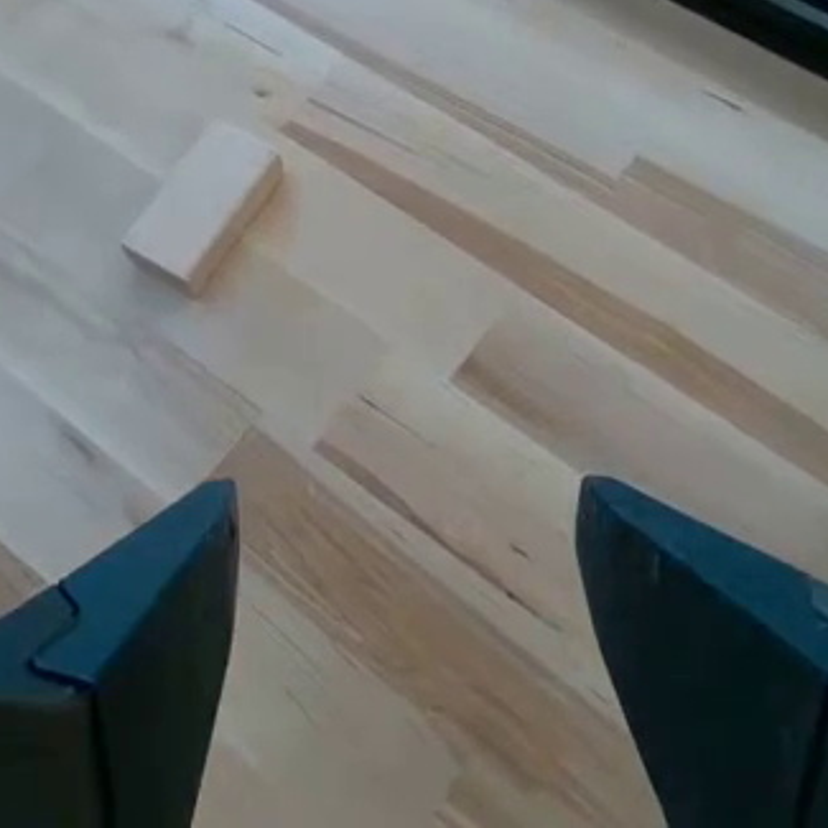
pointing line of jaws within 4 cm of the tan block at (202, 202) No.
